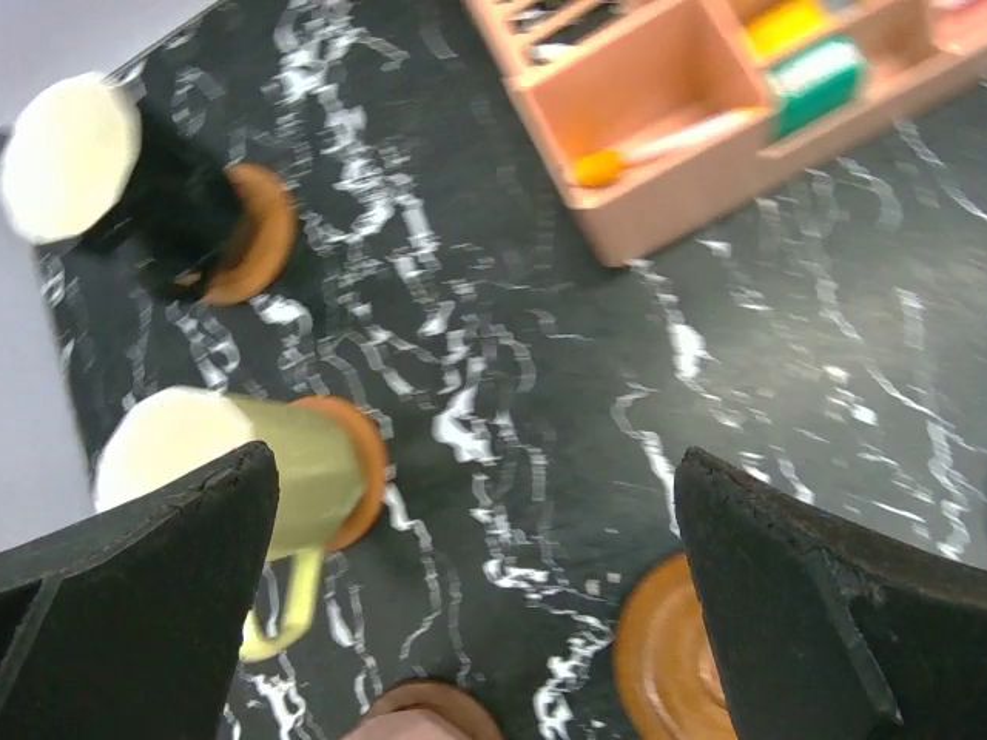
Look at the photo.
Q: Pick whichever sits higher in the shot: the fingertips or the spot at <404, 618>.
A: The fingertips.
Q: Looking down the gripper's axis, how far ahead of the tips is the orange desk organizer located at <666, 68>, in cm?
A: 21.7 centimeters.
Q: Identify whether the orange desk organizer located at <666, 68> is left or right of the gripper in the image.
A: Right.
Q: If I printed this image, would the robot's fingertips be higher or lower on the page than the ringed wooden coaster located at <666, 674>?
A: Higher.
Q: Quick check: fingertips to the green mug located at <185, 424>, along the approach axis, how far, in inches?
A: 3.1 inches.
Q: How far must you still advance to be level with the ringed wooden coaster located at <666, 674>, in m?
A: 0.009 meters.
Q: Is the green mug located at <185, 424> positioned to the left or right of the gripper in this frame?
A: Left.
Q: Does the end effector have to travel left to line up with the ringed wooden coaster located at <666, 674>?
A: No.
